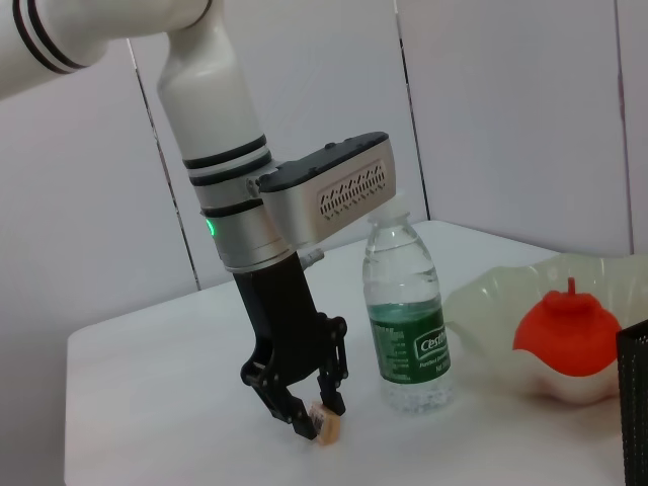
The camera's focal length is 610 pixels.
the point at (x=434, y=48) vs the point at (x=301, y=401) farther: the point at (x=434, y=48)
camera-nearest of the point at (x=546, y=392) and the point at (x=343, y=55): the point at (x=546, y=392)
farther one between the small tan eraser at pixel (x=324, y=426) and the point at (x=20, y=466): the point at (x=20, y=466)
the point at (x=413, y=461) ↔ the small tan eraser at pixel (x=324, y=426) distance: 3.0in
